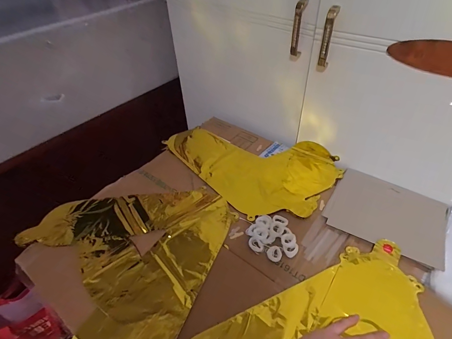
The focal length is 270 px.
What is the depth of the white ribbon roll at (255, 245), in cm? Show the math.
Opposite edges: (249, 239), (263, 251)
True size ~ 3.4 cm
Size in the image = sqrt((263 - 249)**2 + (251 - 239)**2) = 18 px
Depth = focal length * true size / size in the image = 270 * 3.4 / 18 = 51.0 cm
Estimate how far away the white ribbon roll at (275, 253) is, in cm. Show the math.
Opposite edges: (274, 245), (274, 262)
True size ~ 3.0 cm
Size in the image = 262 - 245 = 17 px
Depth = focal length * true size / size in the image = 270 * 3.0 / 17 = 47.6 cm
